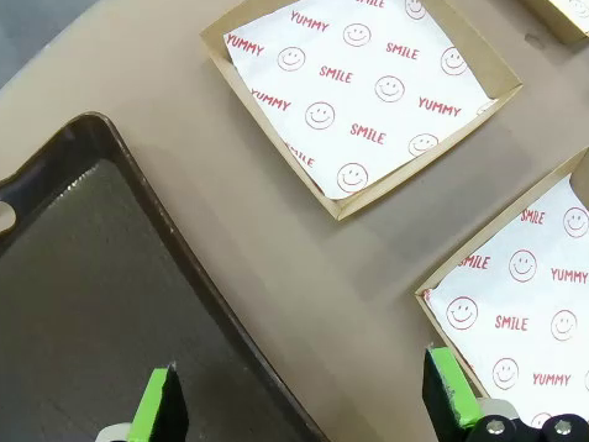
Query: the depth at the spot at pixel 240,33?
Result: 27.5 centimetres
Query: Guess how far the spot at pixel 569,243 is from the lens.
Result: 23.4 centimetres
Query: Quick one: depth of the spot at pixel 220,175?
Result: 26.7 centimetres
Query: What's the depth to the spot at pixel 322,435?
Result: 21.9 centimetres
